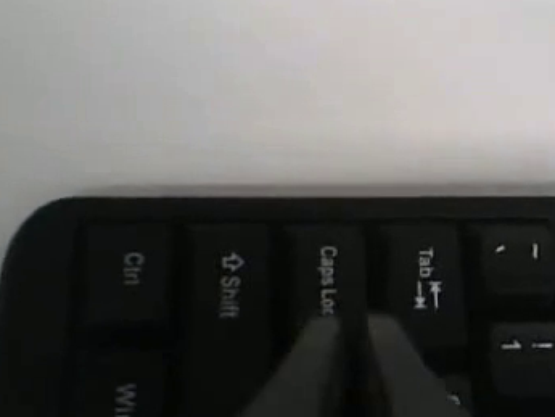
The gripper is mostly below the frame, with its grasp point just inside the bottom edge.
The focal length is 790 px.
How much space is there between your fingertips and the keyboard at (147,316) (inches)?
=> 1.9 inches
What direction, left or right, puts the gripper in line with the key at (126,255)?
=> left
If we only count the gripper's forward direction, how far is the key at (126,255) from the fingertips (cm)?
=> 3.8 centimeters
